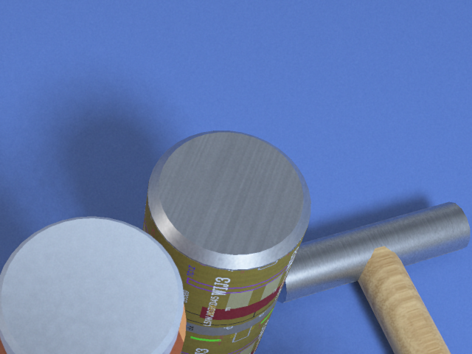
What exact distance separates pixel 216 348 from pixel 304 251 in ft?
0.265

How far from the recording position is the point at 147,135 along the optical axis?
0.519 metres

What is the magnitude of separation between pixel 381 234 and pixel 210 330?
0.127m

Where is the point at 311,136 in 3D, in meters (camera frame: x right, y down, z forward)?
(0.045, -0.024, 0.537)

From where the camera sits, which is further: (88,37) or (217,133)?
(88,37)

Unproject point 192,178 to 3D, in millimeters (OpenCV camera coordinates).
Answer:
(-17, 1, 359)

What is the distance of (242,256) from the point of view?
0.343 metres

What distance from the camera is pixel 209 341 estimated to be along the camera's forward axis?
0.397m

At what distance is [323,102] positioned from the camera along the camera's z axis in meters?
0.553

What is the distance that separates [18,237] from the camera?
1.543 feet

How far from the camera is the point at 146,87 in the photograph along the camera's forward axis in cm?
53.9

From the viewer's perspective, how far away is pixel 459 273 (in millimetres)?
498

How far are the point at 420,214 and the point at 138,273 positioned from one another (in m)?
0.230

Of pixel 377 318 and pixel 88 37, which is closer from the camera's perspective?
pixel 377 318

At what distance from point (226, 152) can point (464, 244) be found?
0.601 feet

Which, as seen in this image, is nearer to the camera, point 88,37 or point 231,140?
point 231,140

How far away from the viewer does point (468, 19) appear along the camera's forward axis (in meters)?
0.614
